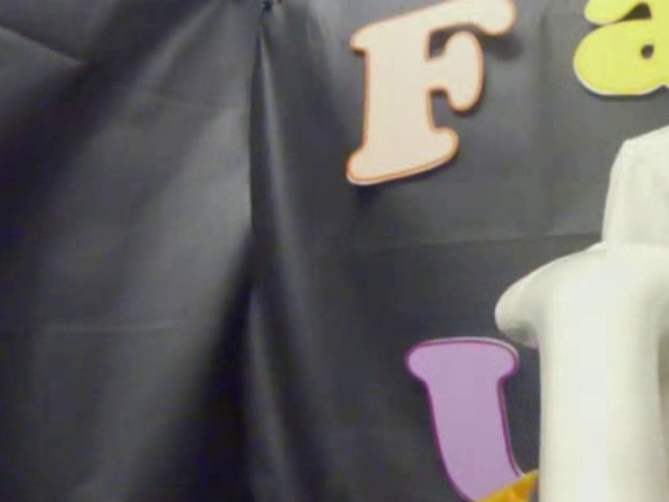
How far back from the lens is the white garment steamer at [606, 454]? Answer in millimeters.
107 millimeters
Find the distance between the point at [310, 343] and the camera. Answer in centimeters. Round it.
75 centimeters
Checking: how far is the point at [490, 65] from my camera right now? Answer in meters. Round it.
0.72 meters
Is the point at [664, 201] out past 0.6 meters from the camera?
no
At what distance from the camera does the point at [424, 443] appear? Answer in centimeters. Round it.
66 centimeters
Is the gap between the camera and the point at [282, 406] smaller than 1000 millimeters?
yes
